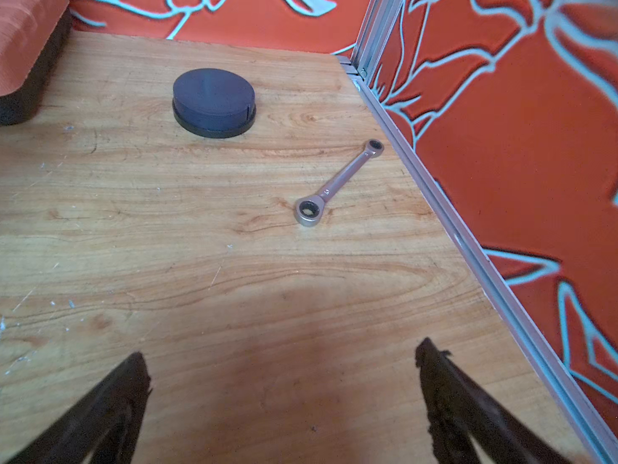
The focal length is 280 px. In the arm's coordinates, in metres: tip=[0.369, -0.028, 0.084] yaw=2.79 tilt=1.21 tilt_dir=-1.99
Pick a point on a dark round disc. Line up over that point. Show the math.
Dark round disc: at (214, 96)
Where the gripper would land: (260, 407)
Offset right in the image ≈ -0.062 m
Offset up in the image ≈ 0.231 m
Image right, in the arm's axes = (cos(yaw), sin(yaw)) = (cos(2.79), sin(2.79)) = (-0.939, 0.344)
Image up, in the arm's axes = (-sin(yaw), cos(yaw)) = (-0.344, -0.939)
Move = offset right * image right + offset up * image up = -0.062 * (-0.939, 0.344) + 0.231 * (-0.344, -0.939) = (-0.021, -0.238) m
Goal = tip + move = (0.369, -0.028) + (-0.021, -0.238) = (0.348, -0.266) m
Distance to move = sqrt((-0.021)^2 + (-0.238)^2) = 0.239 m
Lined up before the move (within 0.02 m)? 0.239 >= 0.02, so no
